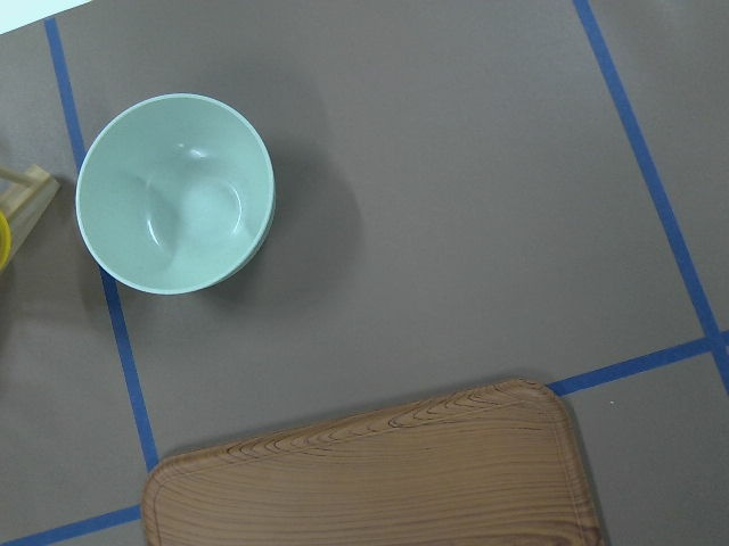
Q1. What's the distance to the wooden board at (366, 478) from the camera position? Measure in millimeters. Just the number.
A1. 353

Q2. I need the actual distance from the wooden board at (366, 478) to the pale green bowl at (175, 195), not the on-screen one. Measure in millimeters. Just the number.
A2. 244

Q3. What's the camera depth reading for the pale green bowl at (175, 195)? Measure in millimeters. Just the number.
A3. 393

